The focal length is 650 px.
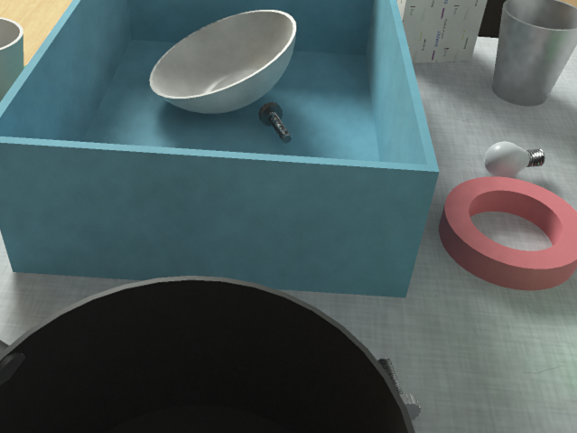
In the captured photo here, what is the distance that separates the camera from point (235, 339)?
1.210 ft

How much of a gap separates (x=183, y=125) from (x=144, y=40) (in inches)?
7.71

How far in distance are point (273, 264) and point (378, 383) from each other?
18.4cm

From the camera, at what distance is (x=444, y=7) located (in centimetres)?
75.1

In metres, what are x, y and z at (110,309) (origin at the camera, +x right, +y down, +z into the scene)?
(-0.093, 0.048, 0.337)

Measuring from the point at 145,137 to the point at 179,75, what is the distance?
0.103 metres

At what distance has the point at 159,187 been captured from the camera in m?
0.434

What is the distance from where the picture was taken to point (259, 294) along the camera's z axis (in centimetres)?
34.1

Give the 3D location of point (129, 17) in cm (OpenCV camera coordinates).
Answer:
(-18.9, -23.7, 77.0)

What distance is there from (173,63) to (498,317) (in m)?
0.426

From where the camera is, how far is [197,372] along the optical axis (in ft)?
1.281

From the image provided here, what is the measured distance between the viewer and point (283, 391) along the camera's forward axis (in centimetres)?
38.3

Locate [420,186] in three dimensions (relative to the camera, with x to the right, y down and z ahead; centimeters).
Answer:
(8.6, -2.0, 42.7)

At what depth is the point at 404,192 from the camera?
431 mm

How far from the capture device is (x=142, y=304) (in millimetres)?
344

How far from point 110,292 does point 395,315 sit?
0.761ft

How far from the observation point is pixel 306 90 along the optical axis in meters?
0.720
